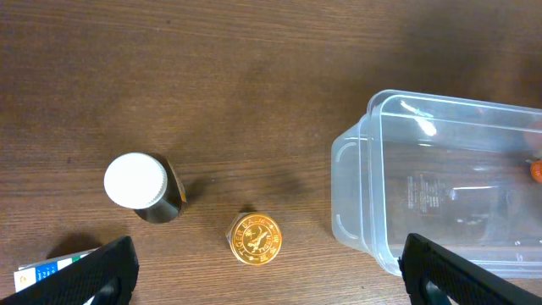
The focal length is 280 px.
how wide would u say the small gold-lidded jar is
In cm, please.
4.1 centimeters
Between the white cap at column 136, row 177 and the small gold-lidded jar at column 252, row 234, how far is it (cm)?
9.9 centimeters
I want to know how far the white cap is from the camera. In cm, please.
14.7 centimeters
